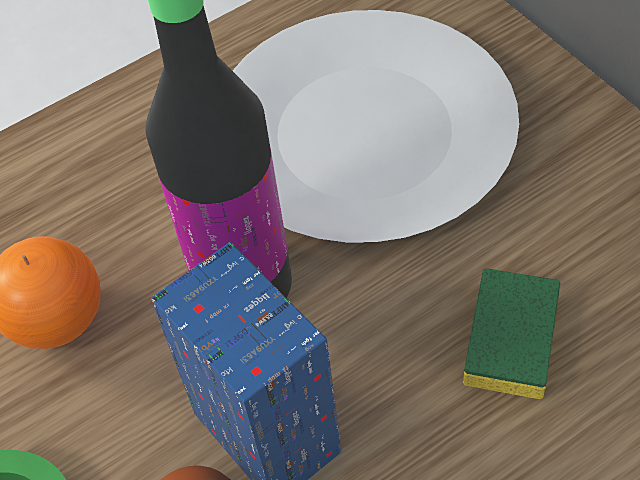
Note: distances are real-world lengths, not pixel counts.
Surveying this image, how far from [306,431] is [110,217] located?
0.291 metres

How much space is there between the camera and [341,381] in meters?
0.761

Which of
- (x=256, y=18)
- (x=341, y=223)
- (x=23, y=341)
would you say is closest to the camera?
(x=23, y=341)

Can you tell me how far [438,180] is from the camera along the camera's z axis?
0.852m

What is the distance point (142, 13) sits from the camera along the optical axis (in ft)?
6.472

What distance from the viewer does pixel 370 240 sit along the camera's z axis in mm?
804

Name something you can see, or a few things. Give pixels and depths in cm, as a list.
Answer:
- sponge (512, 333): 74.6 cm

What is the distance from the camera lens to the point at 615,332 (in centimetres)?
76.9

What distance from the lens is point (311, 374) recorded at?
2.024 ft

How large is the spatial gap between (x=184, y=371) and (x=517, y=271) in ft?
0.904

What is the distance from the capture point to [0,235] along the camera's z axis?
86.0 centimetres

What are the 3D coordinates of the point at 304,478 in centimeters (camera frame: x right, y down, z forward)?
(-1.0, 16.1, 71.4)

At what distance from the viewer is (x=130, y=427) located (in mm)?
752

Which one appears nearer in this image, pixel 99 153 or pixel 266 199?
pixel 266 199

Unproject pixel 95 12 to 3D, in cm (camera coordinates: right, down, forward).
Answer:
(-42.2, -42.8, 198.3)

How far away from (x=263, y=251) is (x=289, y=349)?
0.489 feet

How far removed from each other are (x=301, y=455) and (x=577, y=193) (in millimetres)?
323

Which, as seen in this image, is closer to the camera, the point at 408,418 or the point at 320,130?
the point at 408,418
